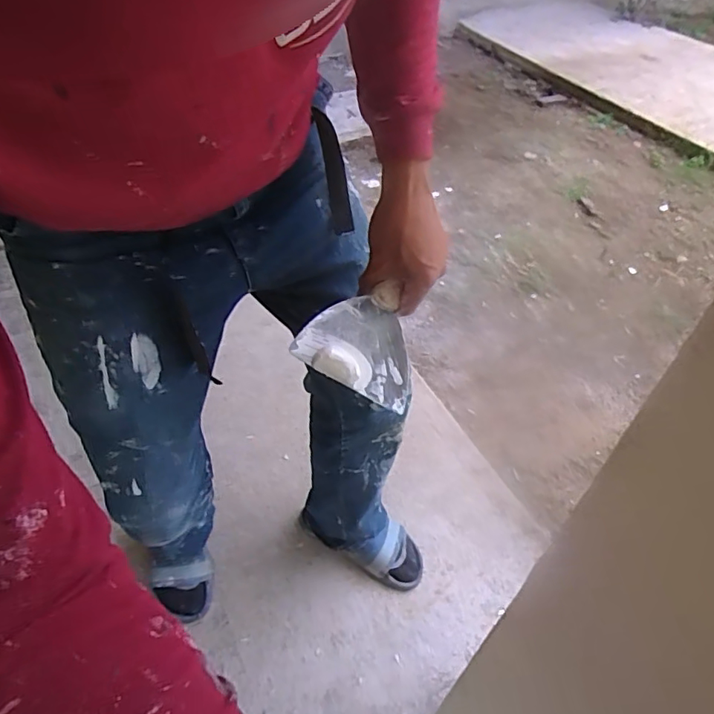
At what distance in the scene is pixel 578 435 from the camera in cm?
144.5

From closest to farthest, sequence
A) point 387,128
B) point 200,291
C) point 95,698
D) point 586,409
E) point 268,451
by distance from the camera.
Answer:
point 95,698, point 387,128, point 200,291, point 268,451, point 586,409

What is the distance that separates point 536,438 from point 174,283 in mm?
1181

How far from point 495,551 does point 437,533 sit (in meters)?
0.120

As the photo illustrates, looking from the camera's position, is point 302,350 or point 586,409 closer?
point 302,350

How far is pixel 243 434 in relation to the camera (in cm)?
125.4

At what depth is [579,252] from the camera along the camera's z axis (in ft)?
6.683

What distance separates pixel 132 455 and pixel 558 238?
193.7 cm

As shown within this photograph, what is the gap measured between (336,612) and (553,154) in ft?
7.740

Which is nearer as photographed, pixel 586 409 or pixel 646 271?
pixel 586 409

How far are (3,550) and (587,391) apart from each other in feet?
5.199

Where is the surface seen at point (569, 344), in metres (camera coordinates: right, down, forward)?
(0.697, -0.042, 1.707)

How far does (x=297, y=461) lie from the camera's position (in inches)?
47.46

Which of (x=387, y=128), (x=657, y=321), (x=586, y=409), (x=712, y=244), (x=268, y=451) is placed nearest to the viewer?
(x=387, y=128)

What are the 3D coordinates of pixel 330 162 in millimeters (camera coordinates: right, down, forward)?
(-31, -227, 605)

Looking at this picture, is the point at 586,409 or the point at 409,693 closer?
the point at 409,693

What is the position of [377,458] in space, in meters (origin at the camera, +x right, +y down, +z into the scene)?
(0.033, 0.166, 0.857)

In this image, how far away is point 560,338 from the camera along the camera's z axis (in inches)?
68.00

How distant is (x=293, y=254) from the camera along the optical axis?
0.611 m

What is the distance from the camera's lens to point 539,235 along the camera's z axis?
208.5cm

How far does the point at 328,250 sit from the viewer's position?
24.78 inches

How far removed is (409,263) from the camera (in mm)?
523

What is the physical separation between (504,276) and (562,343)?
0.351m
